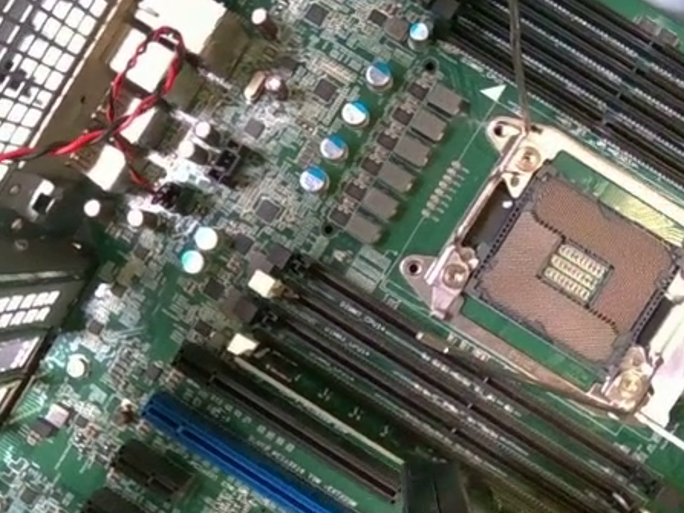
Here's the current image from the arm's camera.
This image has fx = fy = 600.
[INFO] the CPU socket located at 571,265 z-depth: 20.2cm.
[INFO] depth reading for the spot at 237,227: 21.5cm.
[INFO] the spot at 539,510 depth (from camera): 20.1cm.
